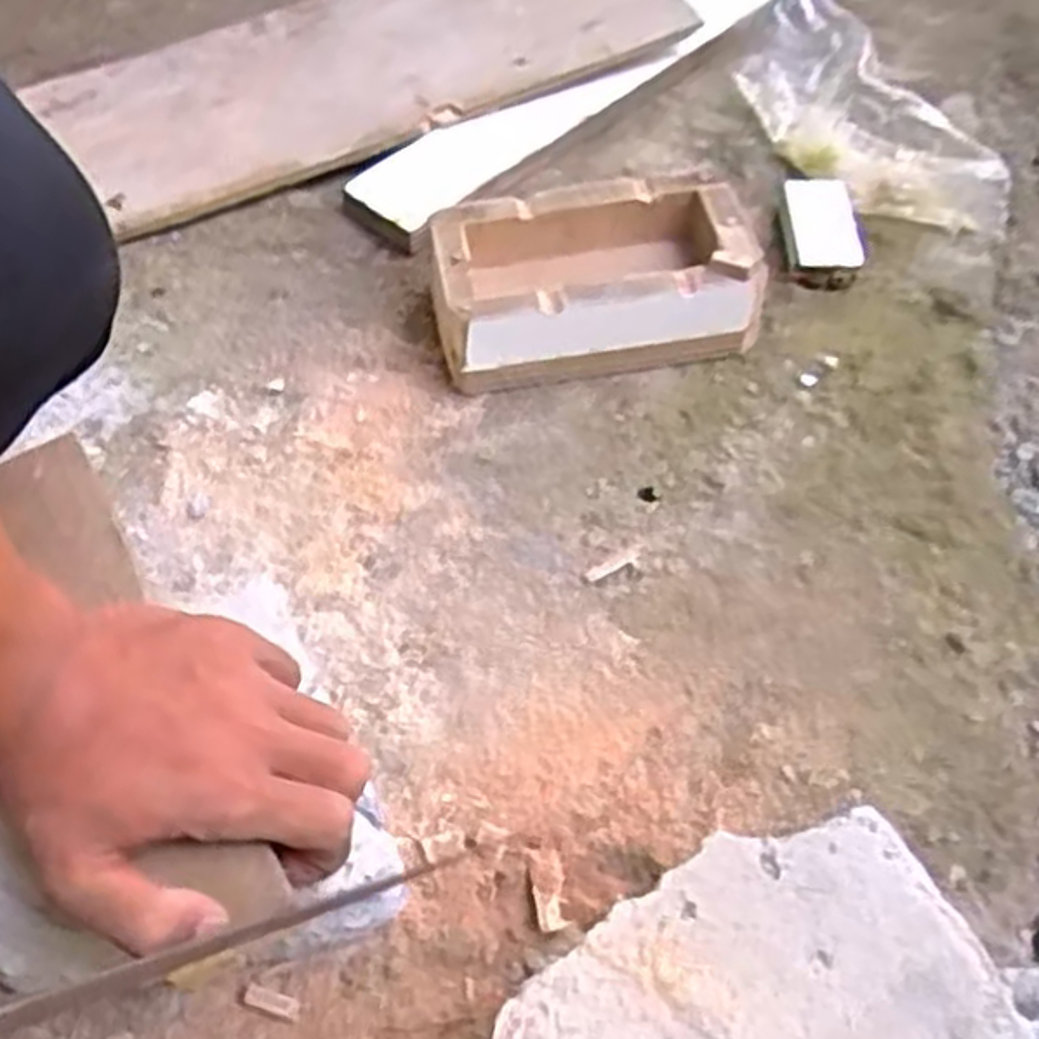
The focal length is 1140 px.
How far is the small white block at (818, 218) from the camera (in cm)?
67.5
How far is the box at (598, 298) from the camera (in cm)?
64.0
